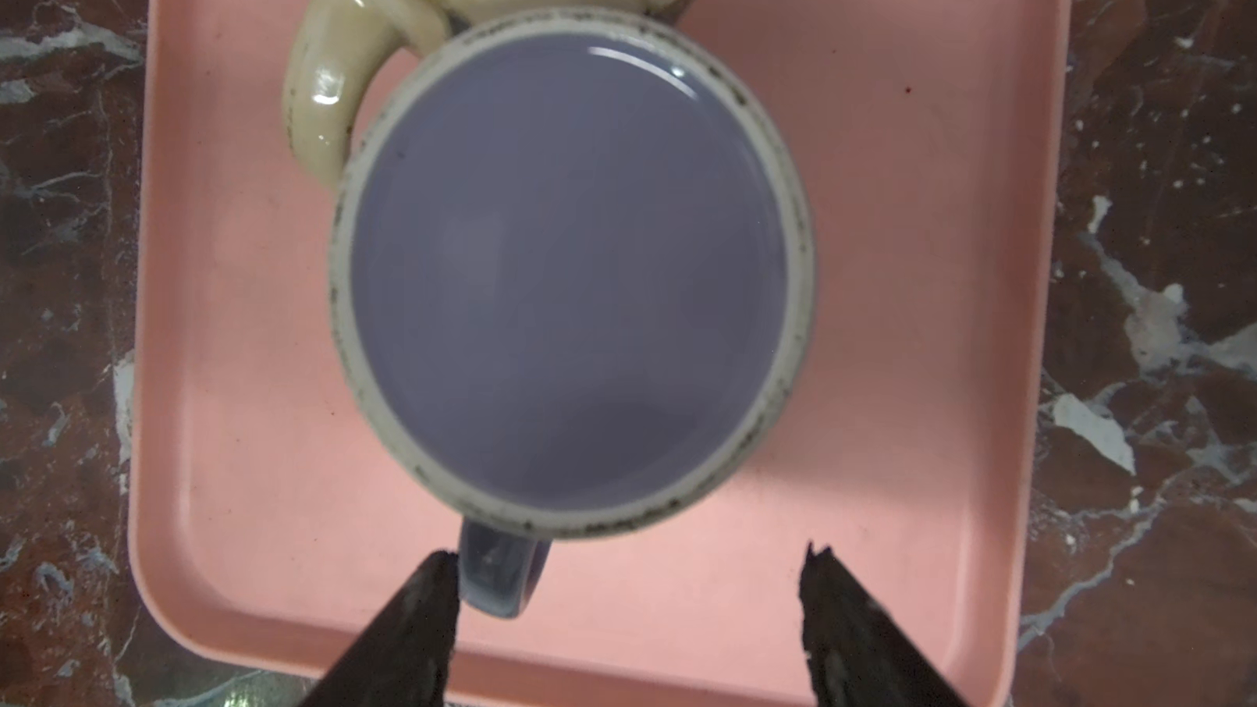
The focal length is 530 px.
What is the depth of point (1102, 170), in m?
0.15
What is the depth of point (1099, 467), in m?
0.15
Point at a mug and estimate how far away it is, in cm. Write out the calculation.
Location: (573, 244)
Opposite edges: (445, 44), (695, 501)
Span in the image = √((695 − 445)² + (501 − 44)²) = 521 px
Actual span ≈ 7.3 cm
Distance from the camera = focal length × actual span / span in the image = 530 × 7.3 / 521 = 7.4 cm
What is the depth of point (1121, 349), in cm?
15.0
